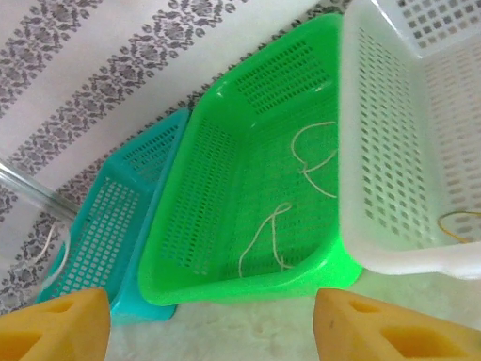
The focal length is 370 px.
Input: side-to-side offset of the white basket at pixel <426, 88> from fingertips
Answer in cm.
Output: 23.9 centimetres to the right or so.
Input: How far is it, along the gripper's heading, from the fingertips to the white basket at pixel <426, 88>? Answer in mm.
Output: Approximately 332 millimetres.
